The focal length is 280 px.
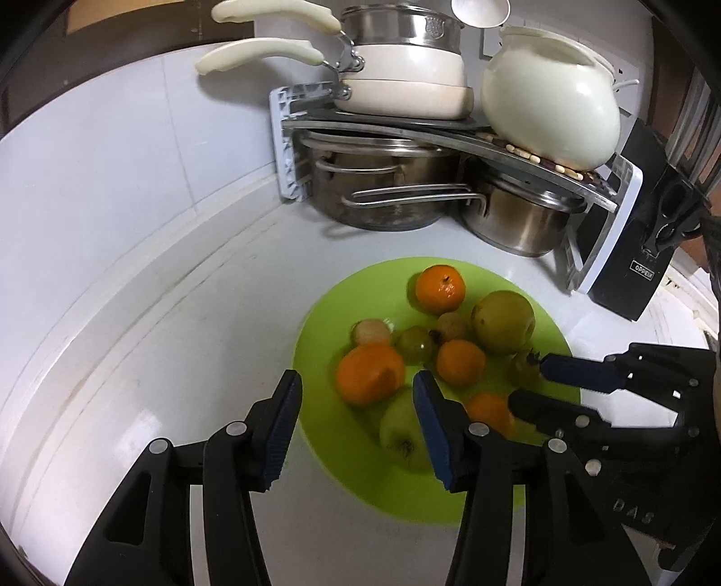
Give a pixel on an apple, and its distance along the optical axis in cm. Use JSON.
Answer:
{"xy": [402, 435], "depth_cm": 12.6}

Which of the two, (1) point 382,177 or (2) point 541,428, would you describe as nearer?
(2) point 541,428

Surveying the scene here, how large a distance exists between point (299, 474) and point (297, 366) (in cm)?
7.2

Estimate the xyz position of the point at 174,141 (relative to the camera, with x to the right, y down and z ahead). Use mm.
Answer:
(-185, -166, 198)

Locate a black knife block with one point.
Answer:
(640, 235)

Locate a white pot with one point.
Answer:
(548,97)

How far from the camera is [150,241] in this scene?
0.22 m

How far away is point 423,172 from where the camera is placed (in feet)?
0.86

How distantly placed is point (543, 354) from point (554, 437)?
0.11m

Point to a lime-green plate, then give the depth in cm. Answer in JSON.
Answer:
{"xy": [343, 469], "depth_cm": 13.5}

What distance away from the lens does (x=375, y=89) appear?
216 millimetres

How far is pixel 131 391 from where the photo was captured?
0.17 meters

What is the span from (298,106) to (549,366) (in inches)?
14.47

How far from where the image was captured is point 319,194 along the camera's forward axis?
322 millimetres

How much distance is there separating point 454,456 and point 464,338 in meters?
0.13

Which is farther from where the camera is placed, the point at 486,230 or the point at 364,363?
the point at 486,230

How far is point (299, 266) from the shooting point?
278 mm

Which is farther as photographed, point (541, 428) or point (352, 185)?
point (352, 185)

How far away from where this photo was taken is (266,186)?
0.33 metres

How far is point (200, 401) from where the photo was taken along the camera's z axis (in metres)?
0.18

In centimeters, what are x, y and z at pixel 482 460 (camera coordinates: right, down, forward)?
(3.4, 4.2, 6.2)

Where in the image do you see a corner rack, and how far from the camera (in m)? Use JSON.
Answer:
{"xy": [451, 131], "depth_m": 0.228}
